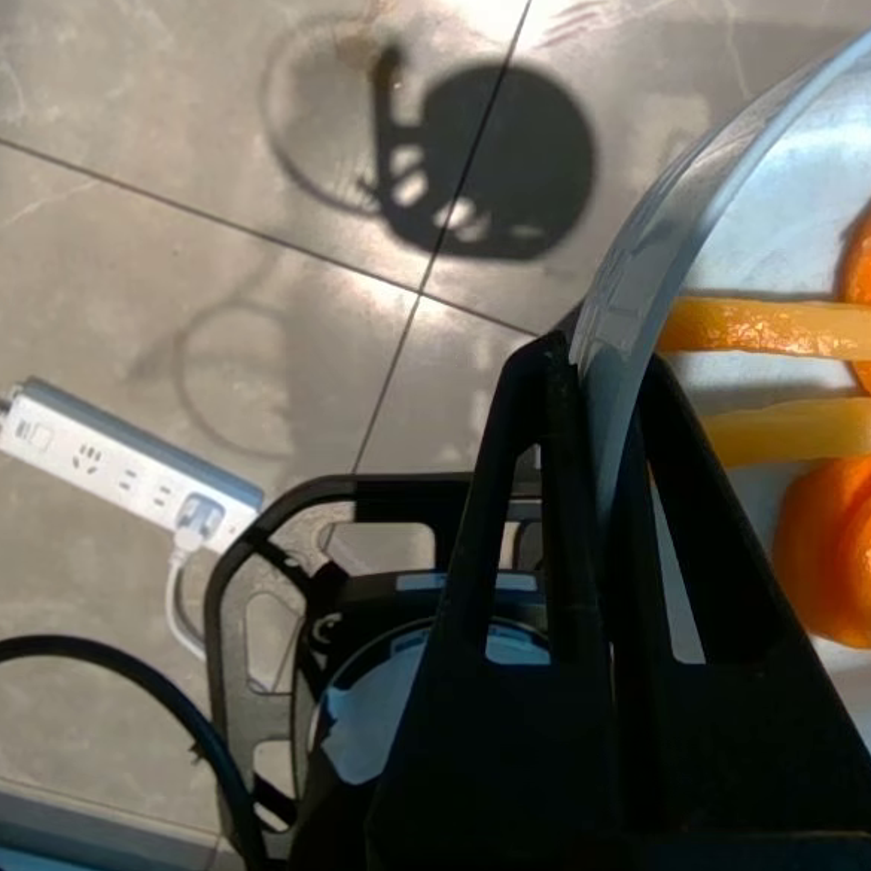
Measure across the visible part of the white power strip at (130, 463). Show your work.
True size ~ 6.2 cm
Edges: (112, 502), (145, 433)
Size in pixels = sqrt((145 - 112)**2 + (502 - 433)**2) = 76 px
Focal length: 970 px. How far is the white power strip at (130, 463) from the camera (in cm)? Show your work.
Depth = focal length * true size / size in pixels = 970 * 6.2 / 76 = 79.1 cm
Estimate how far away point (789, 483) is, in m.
0.212
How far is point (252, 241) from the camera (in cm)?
74.5
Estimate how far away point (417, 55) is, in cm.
70.0
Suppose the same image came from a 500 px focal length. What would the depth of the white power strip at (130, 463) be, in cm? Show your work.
Depth = focal length * true size / size in pixels = 500 * 6.2 / 76 = 40.8 cm
